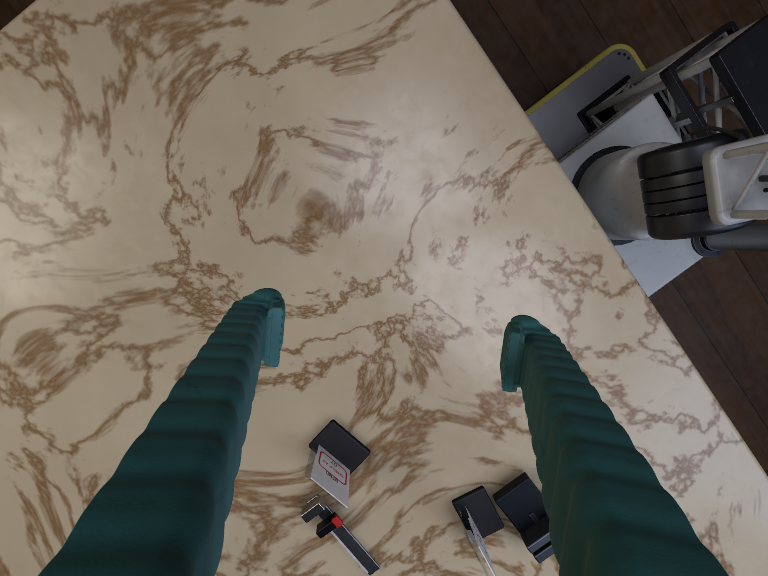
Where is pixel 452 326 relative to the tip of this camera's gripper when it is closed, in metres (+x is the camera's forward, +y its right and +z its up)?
(0.450, 0.113, -0.034)

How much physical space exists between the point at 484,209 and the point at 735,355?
1.451 metres

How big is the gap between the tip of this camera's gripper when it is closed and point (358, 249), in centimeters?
43.9

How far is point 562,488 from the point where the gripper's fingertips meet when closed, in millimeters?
189

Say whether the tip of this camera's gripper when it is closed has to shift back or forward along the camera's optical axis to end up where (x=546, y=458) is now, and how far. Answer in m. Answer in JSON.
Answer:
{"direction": "back", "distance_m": 0.155}

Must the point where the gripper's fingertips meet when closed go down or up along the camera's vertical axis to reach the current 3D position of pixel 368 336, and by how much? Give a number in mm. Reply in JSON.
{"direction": "down", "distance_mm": 51}

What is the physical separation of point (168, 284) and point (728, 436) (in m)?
1.045

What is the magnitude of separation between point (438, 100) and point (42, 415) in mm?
857

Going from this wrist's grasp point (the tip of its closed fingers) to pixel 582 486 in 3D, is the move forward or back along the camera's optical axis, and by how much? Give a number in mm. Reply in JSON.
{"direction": "back", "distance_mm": 197}

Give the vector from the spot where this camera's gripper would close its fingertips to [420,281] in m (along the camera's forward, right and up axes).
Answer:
(0.437, 0.056, 0.044)

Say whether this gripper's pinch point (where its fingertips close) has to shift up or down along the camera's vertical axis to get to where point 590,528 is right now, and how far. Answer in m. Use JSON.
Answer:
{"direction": "down", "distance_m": 0.018}

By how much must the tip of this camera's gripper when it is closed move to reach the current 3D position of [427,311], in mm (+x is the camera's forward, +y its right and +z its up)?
(445, 69, -7)

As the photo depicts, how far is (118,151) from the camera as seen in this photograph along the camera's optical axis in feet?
2.259

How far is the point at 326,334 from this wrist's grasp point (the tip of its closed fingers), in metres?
0.458

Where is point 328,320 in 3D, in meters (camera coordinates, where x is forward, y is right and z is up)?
(0.741, -0.095, -0.056)

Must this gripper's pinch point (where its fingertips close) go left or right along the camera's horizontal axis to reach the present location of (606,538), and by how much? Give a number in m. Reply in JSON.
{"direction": "right", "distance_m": 0.038}

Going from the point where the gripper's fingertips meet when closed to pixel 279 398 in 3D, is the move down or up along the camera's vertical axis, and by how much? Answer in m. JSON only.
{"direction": "down", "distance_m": 0.161}

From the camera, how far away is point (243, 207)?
709 mm

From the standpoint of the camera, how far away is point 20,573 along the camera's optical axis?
30.77 inches

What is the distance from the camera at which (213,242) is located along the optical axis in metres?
0.715
